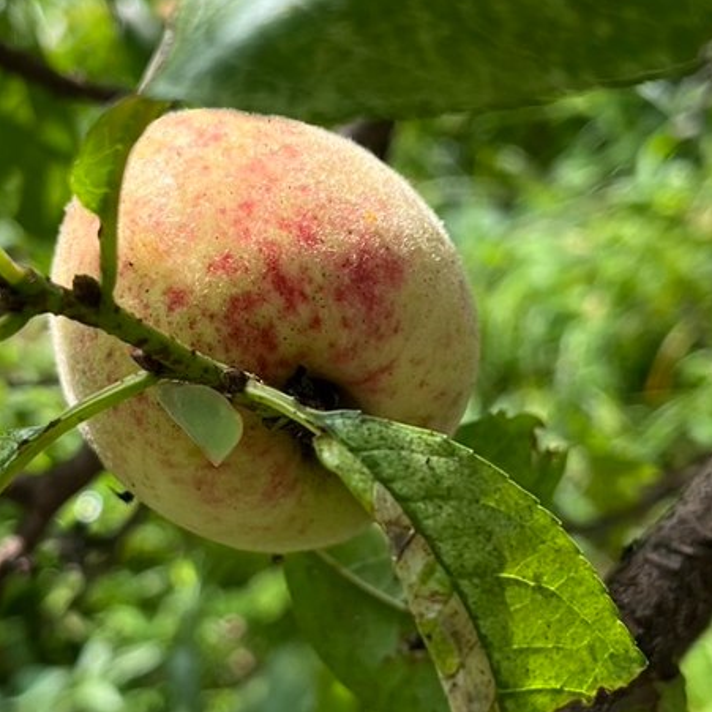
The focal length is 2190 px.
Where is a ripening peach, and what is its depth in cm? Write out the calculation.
Pixel: (267, 311)
Opposite edges: (267, 119), (267, 550)
Size in pixels = 550 − 119 = 431 px
Actual size ≈ 5.3 cm
Distance from the camera = focal length × actual size ÷ size in pixels = 2190 × 5.3 ÷ 431 = 26.9 cm
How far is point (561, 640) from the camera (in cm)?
23.8
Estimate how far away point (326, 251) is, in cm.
26.6
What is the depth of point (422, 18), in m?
0.204
